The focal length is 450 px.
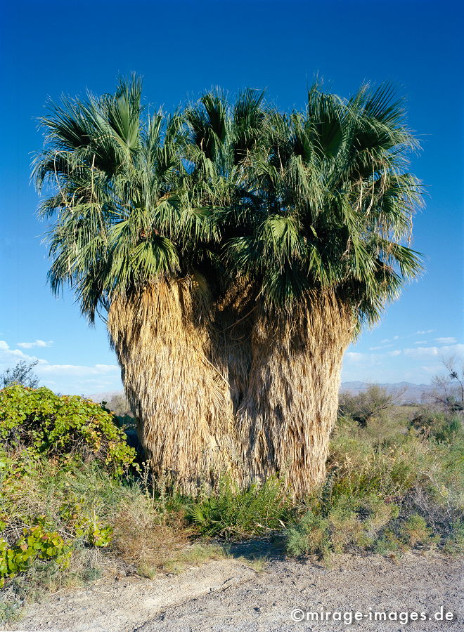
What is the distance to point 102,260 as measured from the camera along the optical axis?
7.51 metres

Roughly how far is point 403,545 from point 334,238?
4.48 meters

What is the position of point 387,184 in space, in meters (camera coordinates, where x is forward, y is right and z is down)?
(7.41, 2.55, -2.16)

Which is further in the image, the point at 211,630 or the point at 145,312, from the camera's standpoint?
the point at 145,312

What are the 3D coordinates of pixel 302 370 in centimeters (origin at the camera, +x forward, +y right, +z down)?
(760, 119, 92)

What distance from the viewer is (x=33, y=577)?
5012 mm

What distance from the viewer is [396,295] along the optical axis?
7.76 meters

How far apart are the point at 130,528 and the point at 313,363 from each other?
3.75 m

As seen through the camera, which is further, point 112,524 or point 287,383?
point 287,383

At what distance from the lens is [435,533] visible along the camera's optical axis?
6.11 m

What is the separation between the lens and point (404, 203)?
7.56 m

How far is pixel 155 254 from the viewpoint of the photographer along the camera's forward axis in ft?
24.6

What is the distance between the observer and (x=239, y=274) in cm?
771

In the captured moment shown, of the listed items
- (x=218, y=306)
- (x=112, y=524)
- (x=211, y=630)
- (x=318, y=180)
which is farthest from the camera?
(x=218, y=306)

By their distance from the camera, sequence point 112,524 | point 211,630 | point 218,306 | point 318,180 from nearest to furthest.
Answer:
point 211,630 → point 112,524 → point 318,180 → point 218,306

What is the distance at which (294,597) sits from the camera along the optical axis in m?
4.75

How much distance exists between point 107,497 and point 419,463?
17.5ft

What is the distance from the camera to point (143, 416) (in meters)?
7.79

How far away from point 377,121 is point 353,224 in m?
1.81

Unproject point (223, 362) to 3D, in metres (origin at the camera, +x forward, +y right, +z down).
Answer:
(8.38, -0.16, 0.87)

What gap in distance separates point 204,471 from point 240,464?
2.05 feet

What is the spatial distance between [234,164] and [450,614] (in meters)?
7.33

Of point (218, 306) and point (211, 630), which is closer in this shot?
point (211, 630)
